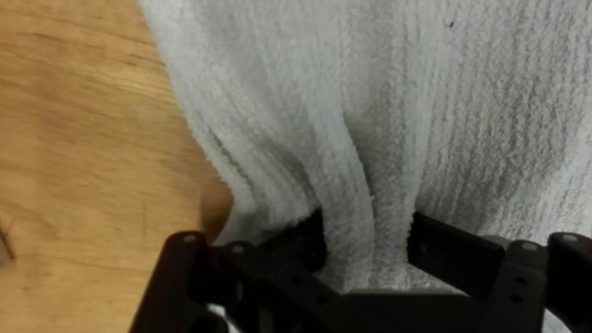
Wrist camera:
In this photo, of point x=181, y=40 and point x=434, y=219, the one closer to the camera is point x=181, y=40.
Between point x=182, y=261 and point x=279, y=173, the greater distance from the camera belongs to point x=279, y=173.
Taking depth into account, point x=489, y=24 and point x=182, y=261 are 135 mm apart.
In camera coordinates, point x=468, y=209 has a depth of 145 mm.
The direct distance between point x=279, y=173 and point x=468, y=209 works out to 83 mm.
distance from point x=181, y=40 to point x=434, y=219 is roughly 121 mm
The scene depth at point x=490, y=144 is 136 mm.
Point x=489, y=24 appears at a camera distance of 125 mm.
